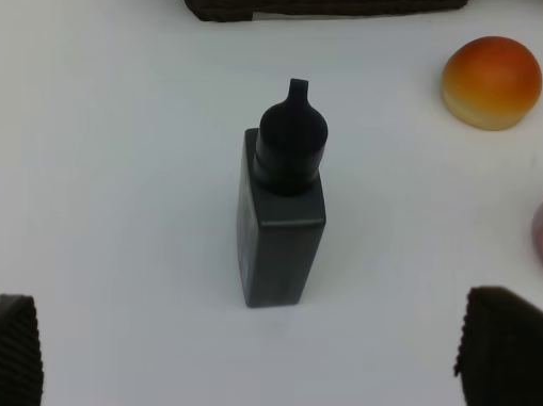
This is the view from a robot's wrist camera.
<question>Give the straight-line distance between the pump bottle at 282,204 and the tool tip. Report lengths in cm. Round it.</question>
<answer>16 cm</answer>
